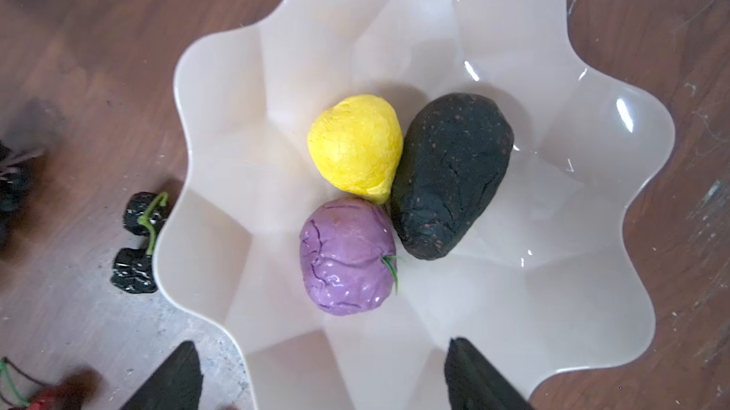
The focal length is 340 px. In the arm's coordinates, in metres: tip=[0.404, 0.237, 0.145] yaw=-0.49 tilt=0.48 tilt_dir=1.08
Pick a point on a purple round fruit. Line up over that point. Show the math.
Purple round fruit: pixel (347, 244)
Where the gripper would land: (321, 275)
Gap right in the image ≈ 0.013 m
Gap up in the image ≈ 0.015 m
Image right, in the arm's axes = (cos(yaw), sin(yaw)) = (cos(-0.49), sin(-0.49)) = (0.882, -0.471)
Image up, in the arm's axes = (-sin(yaw), cos(yaw)) = (0.471, 0.882)
Move = gap right · image right + gap up · image up = 0.013 · (0.882, -0.471) + 0.015 · (0.471, 0.882) = (0.019, 0.007) m
Target = tip + move = (0.404, 0.237) + (0.019, 0.007) = (0.423, 0.244) m
Length of the move = √(0.019² + 0.007²) = 0.02025 m
Lined up before moving (within 0.02 m)? 0.02025 ≥ 0.02, so no
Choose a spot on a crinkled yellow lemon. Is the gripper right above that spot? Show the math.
Crinkled yellow lemon: pixel (354, 140)
Where the gripper would land: (321, 275)
Gap right in the image ≈ 0.017 m
Gap up in the image ≈ 0.064 m
Image right, in the arm's axes = (cos(yaw), sin(yaw)) = (cos(-0.49), sin(-0.49)) = (0.882, -0.471)
Image up, in the arm's axes = (-sin(yaw), cos(yaw)) = (0.471, 0.882)
Move = gap right · image right + gap up · image up = 0.017 · (0.882, -0.471) + 0.064 · (0.471, 0.882) = (0.045, 0.048) m
Target = tip + move = (0.404, 0.237) + (0.045, 0.048) = (0.449, 0.285) m
Length of the move = √(0.045² + 0.048²) = 0.066 m
Lined up (within 0.02 m)? 0.066 ≥ 0.02, so no
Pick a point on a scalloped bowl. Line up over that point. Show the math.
Scalloped bowl: pixel (384, 26)
Where the gripper would land: (321, 275)
Gap right in the image ≈ 0.037 m
Gap up in the image ≈ 0.128 m
Image right, in the arm's axes = (cos(yaw), sin(yaw)) = (cos(-0.49), sin(-0.49)) = (0.882, -0.471)
Image up, in the arm's axes = (-sin(yaw), cos(yaw)) = (0.471, 0.882)
Move = gap right · image right + gap up · image up = 0.037 · (0.882, -0.471) + 0.128 · (0.471, 0.882) = (0.093, 0.095) m
Target = tip + move = (0.404, 0.237) + (0.093, 0.095) = (0.497, 0.332) m
Length of the move = √(0.093² + 0.095²) = 0.133 m
Lined up before moving (within 0.02 m)? 0.133 ≥ 0.02, so no
